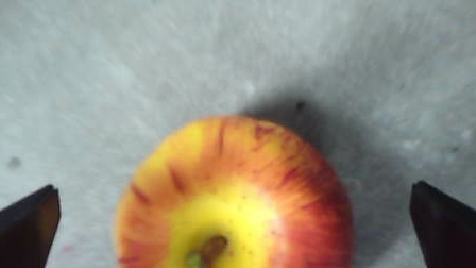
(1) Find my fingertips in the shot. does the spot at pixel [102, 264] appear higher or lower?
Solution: The spot at pixel [102, 264] is lower in the shot.
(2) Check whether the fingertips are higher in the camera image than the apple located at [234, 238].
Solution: Yes.
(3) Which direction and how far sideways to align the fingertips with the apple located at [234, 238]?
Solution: 1 mm to the left or so.
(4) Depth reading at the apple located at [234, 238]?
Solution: I'd estimate 120 mm.
